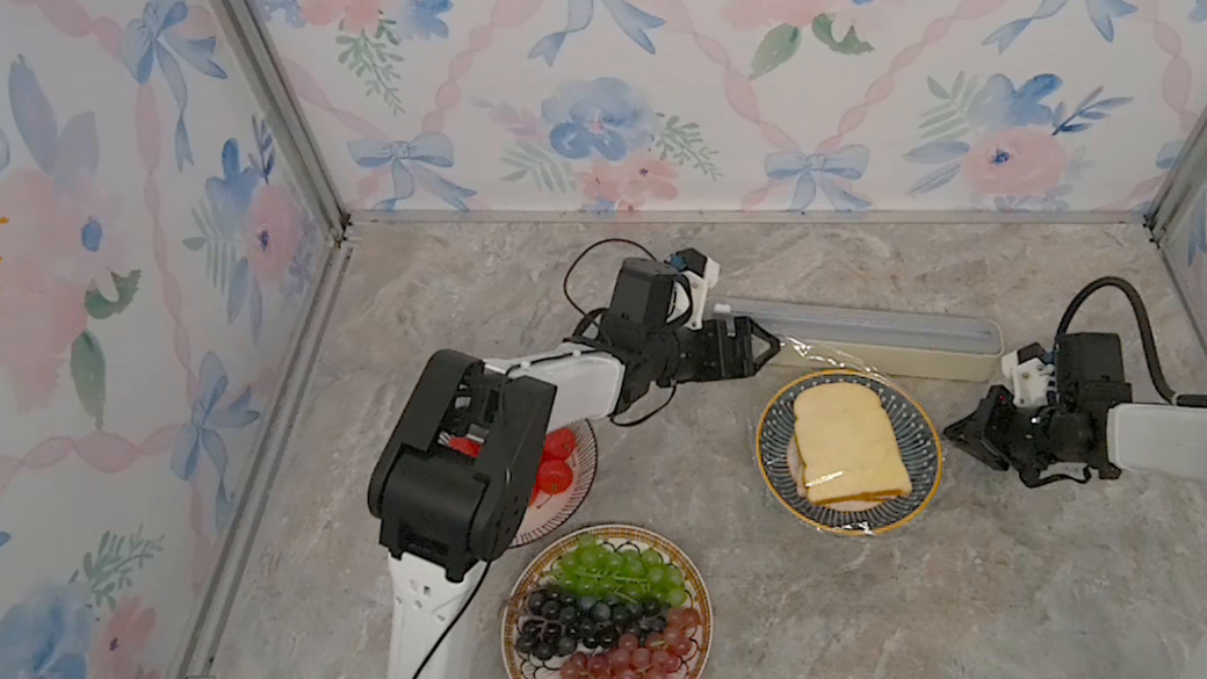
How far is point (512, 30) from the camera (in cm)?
104.6
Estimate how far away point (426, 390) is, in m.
0.602
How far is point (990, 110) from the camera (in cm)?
113.8
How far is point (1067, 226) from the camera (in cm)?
123.6
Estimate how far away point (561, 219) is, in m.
1.254
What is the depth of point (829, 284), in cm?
116.8
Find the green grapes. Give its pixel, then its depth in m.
(590, 564), 0.874 m
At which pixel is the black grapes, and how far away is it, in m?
(554, 621), 0.833 m
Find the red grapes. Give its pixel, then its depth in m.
(600, 677), 0.807 m
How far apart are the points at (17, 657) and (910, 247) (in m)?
1.054
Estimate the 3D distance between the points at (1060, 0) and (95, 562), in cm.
115.8
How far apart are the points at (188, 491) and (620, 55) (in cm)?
69.6
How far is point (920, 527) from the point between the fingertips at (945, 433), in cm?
12.4
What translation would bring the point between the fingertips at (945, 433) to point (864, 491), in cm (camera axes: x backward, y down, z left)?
8.5, 5.0, 11.1
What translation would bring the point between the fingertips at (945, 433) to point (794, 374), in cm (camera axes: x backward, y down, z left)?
-2.2, -6.7, 17.4
